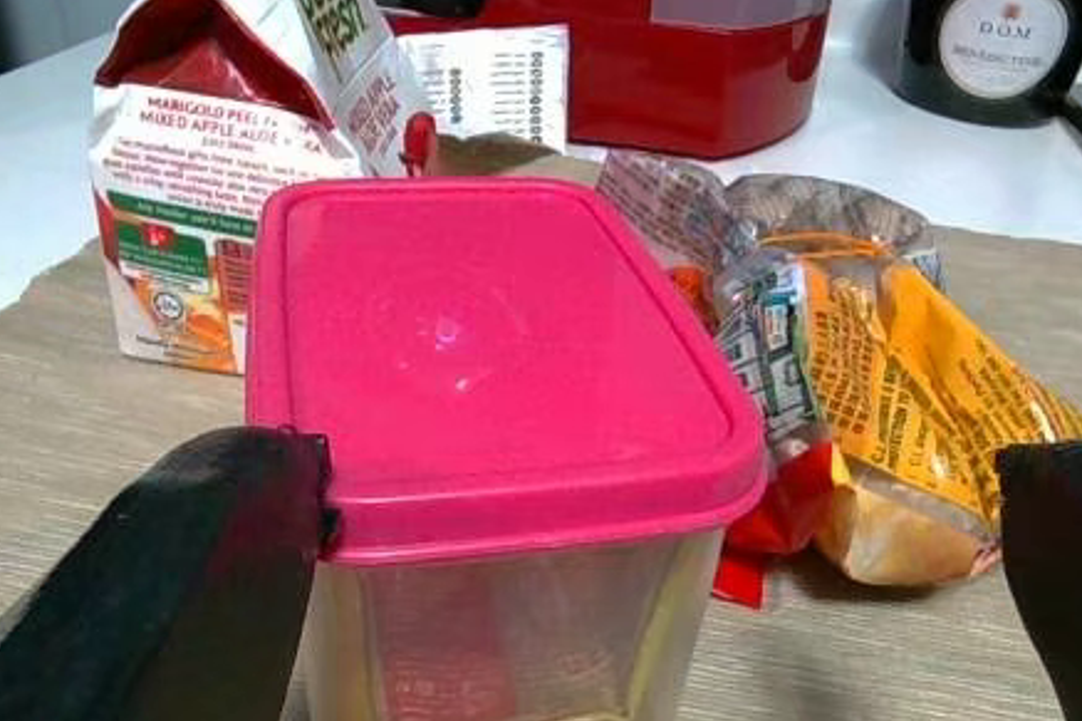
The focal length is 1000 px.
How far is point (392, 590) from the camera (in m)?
0.119
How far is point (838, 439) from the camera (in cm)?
17.1
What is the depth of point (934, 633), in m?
0.186
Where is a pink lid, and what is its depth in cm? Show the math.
Pixel: (513, 387)
Endpoints: (248, 379), (713, 349)
Apparent span = sqrt((713 - 248)^2 + (379 - 349)^2) = 466 px
Actual span: about 6.3 cm
Depth = focal length * actual span / apparent span = 1000 * 6.3 / 466 = 13.5 cm
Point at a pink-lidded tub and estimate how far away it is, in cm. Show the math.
Pixel: (548, 449)
Endpoints: (343, 512), (761, 428)
Apparent span = sqrt((761 - 343)^2 + (512 - 428)^2) = 426 px
Actual span: about 5.3 cm
Depth = focal length * actual span / apparent span = 1000 * 5.3 / 426 = 12.4 cm
